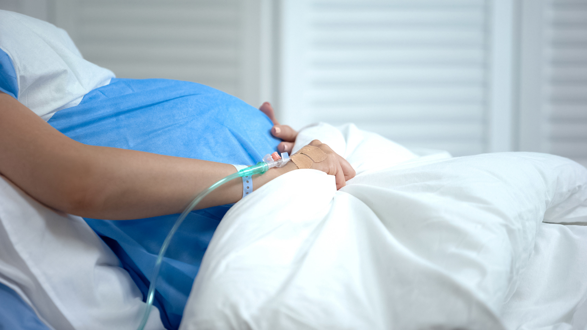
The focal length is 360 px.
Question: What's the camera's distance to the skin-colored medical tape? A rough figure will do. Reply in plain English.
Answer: The estimated depth of the skin-colored medical tape from the camera is 45 centimeters.

